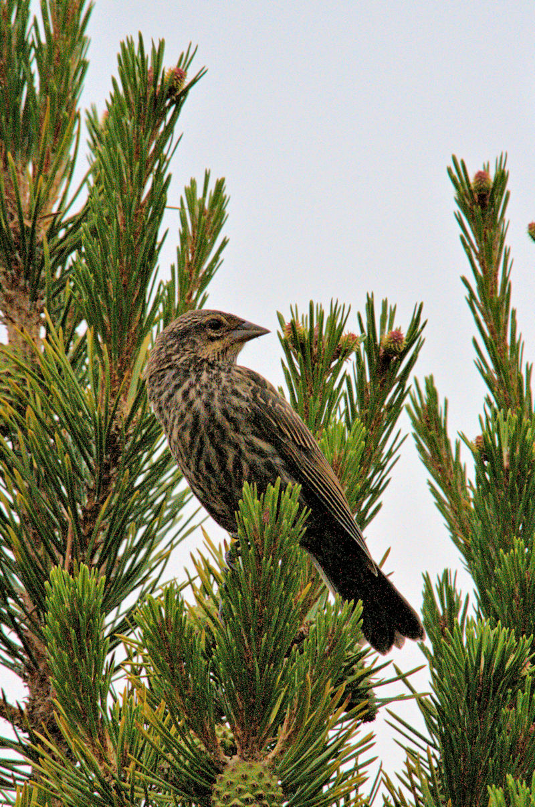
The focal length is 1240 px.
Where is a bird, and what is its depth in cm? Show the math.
Position in the image: (263, 452)
Edges: (164, 331), (410, 638)
Span in pixels = √((410 − 164)² + (638 − 331)²) = 393 px
Physical span ≈ 16.0 cm
Distance from the camera = focal length × physical span ÷ span in pixels = 1240 × 16.0 ÷ 393 = 50.5 cm
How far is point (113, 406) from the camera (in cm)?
40.8
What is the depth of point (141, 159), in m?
0.43
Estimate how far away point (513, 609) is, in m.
0.36
